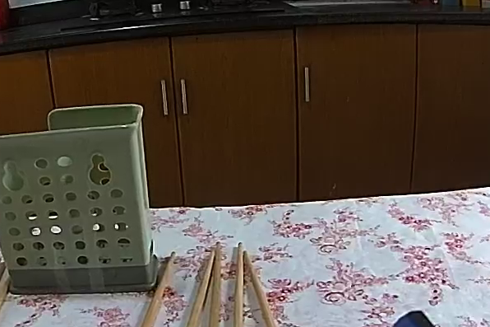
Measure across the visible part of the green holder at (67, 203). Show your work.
Physical size ≈ 15.1 cm
Edge pixels: (53, 112), (78, 292)
Apparent size = sqrt((78 - 53)^2 + (292 - 112)^2) = 182 px
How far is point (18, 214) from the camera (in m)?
0.38
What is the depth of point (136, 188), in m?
0.37
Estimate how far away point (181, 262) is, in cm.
44.4
